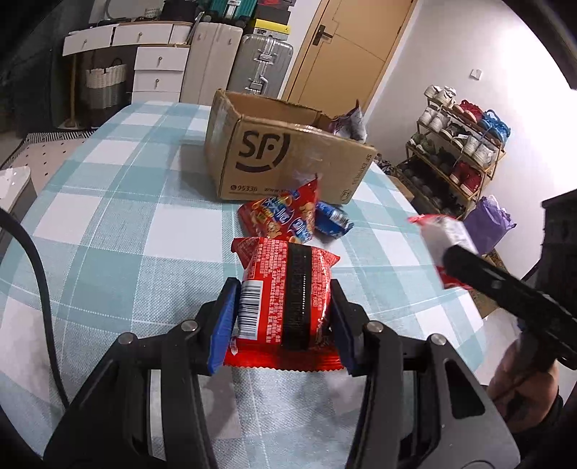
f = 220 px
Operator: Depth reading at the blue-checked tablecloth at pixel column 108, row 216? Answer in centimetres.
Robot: 21.0
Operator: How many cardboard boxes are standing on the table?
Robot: There is one cardboard box on the table.
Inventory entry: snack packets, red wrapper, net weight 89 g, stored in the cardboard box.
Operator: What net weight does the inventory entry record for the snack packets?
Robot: 89 g
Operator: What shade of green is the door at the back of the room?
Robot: The door is light brown, not green.
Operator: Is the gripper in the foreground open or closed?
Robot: The gripper is closed around a red packet.
